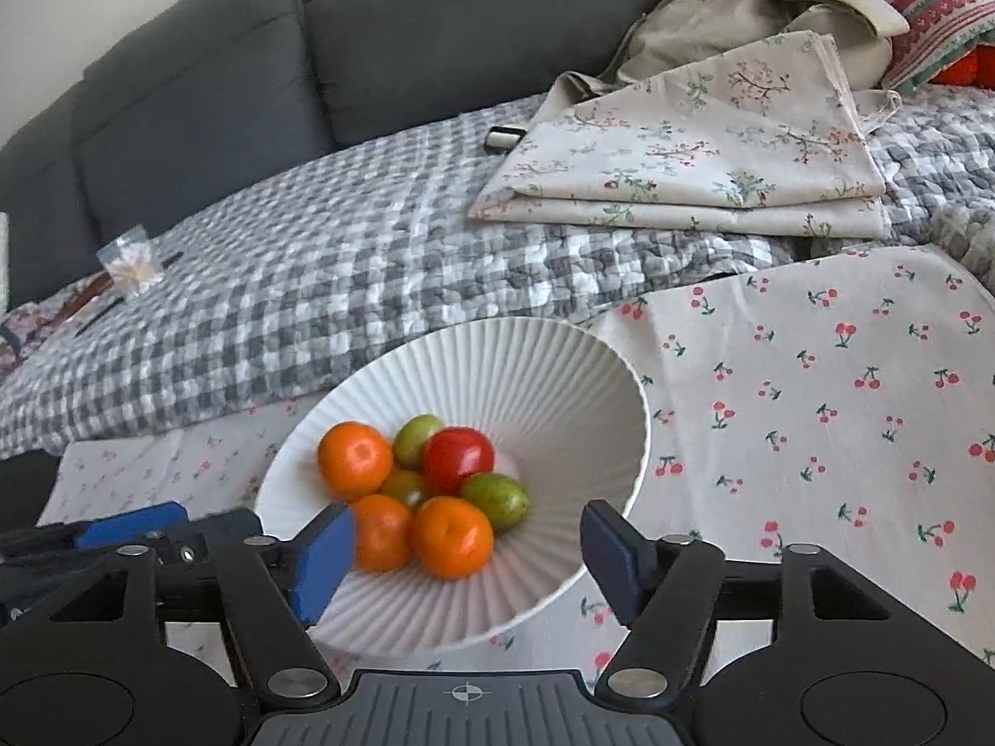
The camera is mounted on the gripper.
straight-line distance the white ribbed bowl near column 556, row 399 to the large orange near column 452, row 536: 10.1 cm
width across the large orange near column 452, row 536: 3.6 cm
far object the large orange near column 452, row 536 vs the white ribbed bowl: the white ribbed bowl
